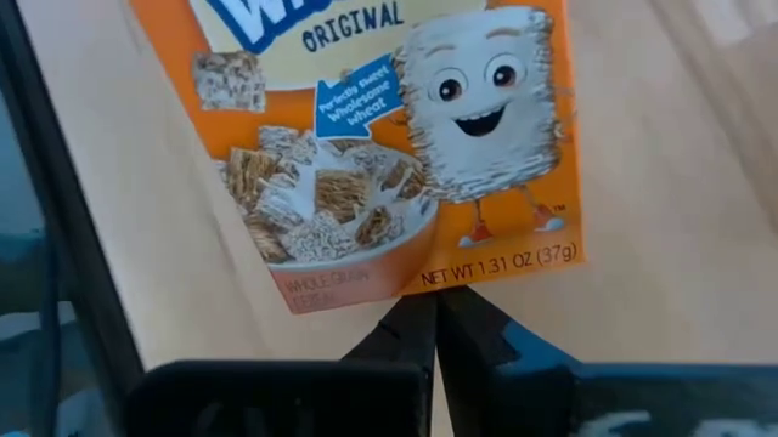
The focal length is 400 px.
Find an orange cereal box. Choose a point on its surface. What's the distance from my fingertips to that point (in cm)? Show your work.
Where the fingertips would meet: pixel (435, 285), depth ≈ 10.9 cm
Orange cereal box: pixel (382, 108), depth ≈ 7.5 cm
Ahead = object depth − fingertip depth = 7.5 − 10.9 = -3.4 cm
Right of the fingertips ≈ -1.3 cm
Down from the fingertips ≈ -3.9 cm
Distance = √(ahead² + right² + down²) = √((-3.4)² + (-1.3)² + (-3.9)²) = 5.3 cm
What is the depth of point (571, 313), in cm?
12.5
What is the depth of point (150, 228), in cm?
15.7
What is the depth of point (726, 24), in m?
0.121
